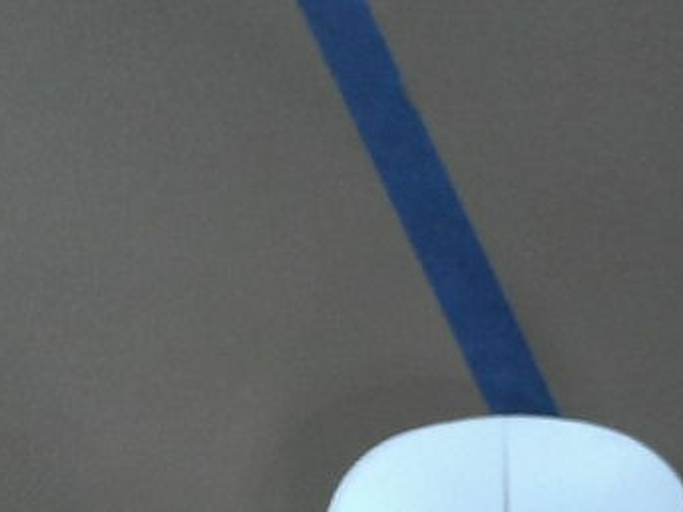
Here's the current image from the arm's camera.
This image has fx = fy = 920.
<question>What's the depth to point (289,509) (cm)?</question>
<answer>16.2 cm</answer>
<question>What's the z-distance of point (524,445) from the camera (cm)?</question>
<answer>11.9 cm</answer>
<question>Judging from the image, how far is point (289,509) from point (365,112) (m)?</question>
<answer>0.071 m</answer>
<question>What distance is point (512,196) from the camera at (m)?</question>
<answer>0.162 m</answer>
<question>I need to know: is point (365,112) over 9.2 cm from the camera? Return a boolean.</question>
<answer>true</answer>
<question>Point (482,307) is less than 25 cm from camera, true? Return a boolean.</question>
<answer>true</answer>
